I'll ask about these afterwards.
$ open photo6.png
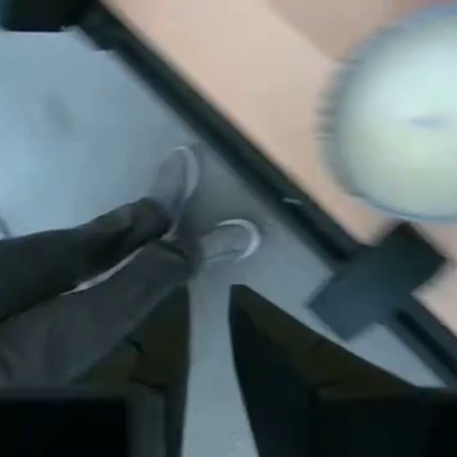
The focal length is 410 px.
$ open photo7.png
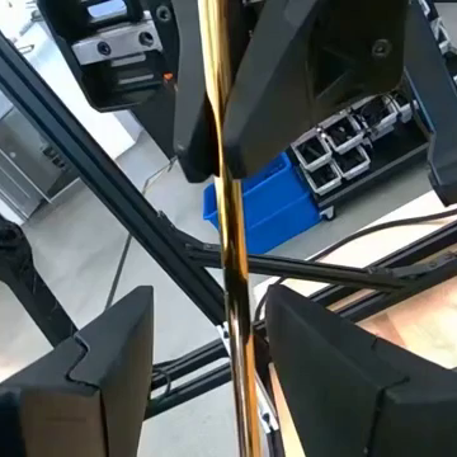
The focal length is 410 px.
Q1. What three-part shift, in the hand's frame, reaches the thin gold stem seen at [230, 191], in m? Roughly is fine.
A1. right: 0.00 metres, up: 0.03 metres and forward: 0.00 metres

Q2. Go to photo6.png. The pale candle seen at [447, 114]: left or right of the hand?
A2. right

